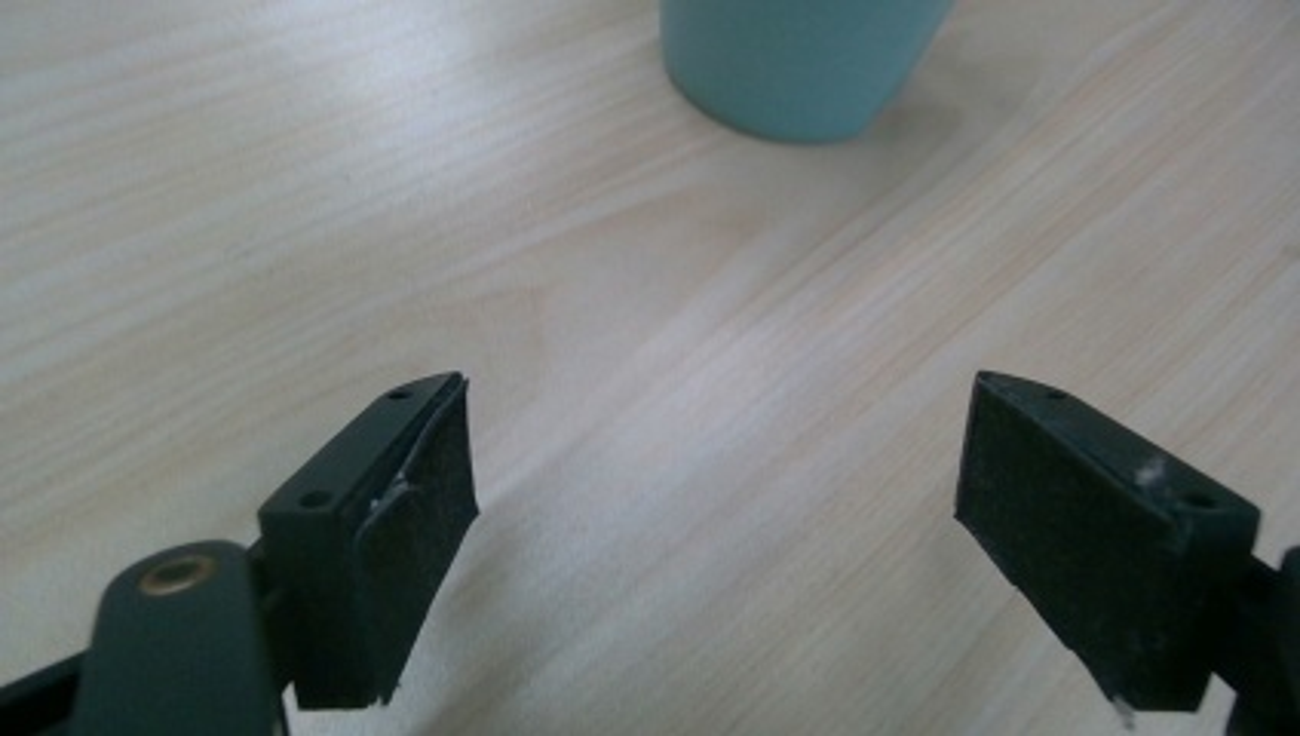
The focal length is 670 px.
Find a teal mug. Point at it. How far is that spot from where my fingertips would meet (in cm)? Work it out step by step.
Where the fingertips would meet: at (706, 412), depth ≈ 11.4 cm
Teal mug: at (792, 69), depth ≈ 15.6 cm
Forward = object depth − fingertip depth = 15.6 − 11.4 = 4.2 cm
Right of the fingertips ≈ 2.4 cm
Down from the fingertips ≈ -7.8 cm
Straight-line distance = √(forward² + right² + down²) = √(4.2² + 2.4² + (-7.8)²) = 9.2 cm
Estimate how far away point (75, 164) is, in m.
0.15
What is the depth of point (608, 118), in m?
0.17
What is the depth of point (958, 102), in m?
0.19
